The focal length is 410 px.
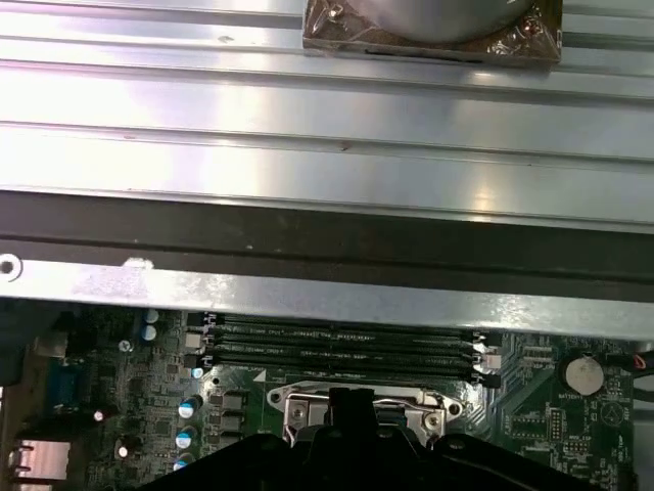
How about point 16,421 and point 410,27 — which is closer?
point 16,421

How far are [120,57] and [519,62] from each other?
0.250m

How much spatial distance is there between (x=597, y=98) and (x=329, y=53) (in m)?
0.172

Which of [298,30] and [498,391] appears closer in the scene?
[498,391]

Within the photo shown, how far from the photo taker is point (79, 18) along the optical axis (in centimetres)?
25.6

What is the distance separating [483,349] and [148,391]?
0.574 ft

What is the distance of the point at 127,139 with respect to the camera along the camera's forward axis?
0.824ft

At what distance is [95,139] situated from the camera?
25.1cm

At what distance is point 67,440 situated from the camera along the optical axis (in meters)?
0.185

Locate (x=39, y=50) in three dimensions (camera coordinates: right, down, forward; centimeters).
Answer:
(-18.0, -12.6, 25.3)

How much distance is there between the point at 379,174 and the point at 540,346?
0.436 ft

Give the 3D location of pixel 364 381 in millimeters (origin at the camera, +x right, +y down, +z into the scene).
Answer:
(21, 68, 212)

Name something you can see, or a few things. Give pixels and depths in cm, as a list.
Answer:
- socket [414, 418]: 20.6 cm

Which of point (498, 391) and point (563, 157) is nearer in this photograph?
point (498, 391)

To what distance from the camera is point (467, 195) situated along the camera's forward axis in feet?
0.824

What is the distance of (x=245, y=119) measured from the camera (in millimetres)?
252

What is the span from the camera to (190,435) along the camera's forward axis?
205 mm

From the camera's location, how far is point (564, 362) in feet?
0.697
